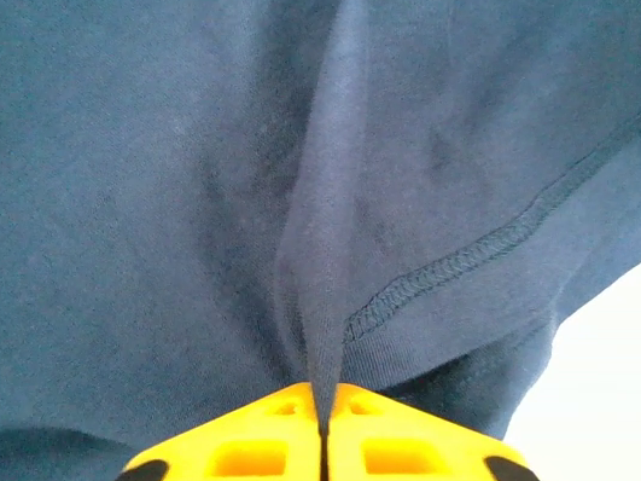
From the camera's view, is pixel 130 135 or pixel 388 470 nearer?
pixel 388 470

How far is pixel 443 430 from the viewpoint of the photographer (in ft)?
0.235

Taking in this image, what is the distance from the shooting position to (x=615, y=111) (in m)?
0.128

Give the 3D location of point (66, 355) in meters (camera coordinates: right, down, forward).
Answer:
(-0.062, 0.028, 0.116)

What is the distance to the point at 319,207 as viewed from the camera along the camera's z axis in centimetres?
11.1

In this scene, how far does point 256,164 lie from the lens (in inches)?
4.81

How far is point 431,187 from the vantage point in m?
0.120

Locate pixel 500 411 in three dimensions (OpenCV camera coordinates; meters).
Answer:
(0.044, 0.042, 0.117)

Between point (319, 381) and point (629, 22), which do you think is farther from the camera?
point (629, 22)

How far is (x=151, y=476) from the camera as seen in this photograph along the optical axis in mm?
61

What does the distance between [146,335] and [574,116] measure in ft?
0.411

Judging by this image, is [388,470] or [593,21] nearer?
[388,470]

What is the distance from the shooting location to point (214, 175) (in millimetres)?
121

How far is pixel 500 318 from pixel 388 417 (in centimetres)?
5.3

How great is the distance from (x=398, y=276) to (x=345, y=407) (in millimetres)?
45

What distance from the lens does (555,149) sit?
12.4 centimetres

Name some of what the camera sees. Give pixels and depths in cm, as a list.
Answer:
- t-shirt (303, 180): 11.7 cm

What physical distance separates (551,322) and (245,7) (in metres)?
0.114
